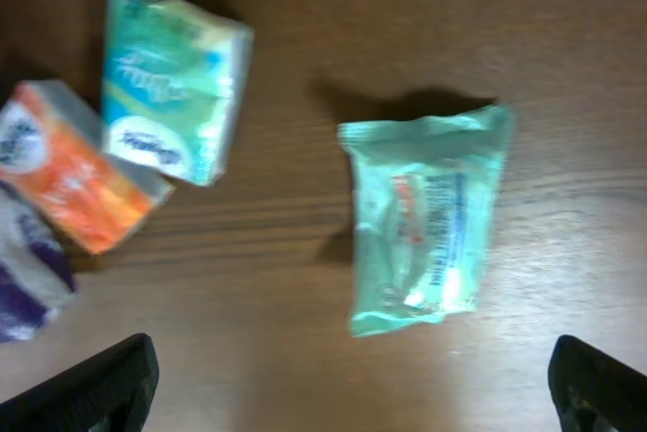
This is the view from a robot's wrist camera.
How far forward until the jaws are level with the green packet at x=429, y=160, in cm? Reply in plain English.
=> The forward distance from the fingertips along the tool axis to the green packet at x=429, y=160 is 10.5 cm.
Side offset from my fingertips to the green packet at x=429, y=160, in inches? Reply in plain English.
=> The arm's lateral step to align the jaws with the green packet at x=429, y=160 is 1.5 in to the right.
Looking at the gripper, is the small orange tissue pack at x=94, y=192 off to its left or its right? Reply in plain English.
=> To line up with the small orange tissue pack at x=94, y=192, the gripper must shift left.
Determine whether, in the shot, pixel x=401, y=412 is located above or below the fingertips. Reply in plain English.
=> Pixel x=401, y=412 appears below the fingertips in the shot.
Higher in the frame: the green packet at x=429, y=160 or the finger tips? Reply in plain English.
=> The green packet at x=429, y=160 is higher in the frame.
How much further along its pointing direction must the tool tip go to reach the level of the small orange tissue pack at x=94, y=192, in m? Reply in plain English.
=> In the gripper's forward direction, the gap from the tips to the small orange tissue pack at x=94, y=192 measures 0.104 m.
